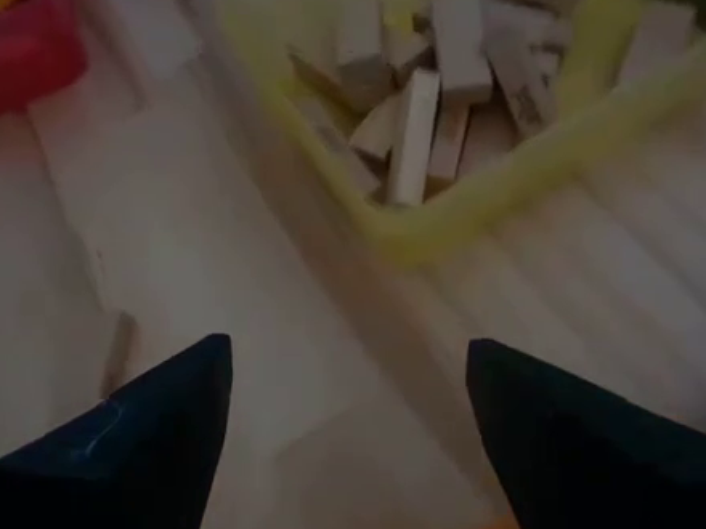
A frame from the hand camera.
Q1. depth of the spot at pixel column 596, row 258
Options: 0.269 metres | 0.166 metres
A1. 0.269 metres

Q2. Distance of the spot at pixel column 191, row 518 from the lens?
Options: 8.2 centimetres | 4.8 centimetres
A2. 8.2 centimetres

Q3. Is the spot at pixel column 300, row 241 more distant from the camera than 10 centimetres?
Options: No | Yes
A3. Yes

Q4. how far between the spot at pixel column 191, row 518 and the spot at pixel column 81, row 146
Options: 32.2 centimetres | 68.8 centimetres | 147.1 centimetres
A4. 32.2 centimetres

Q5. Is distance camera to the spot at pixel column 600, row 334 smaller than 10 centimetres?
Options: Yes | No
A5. No

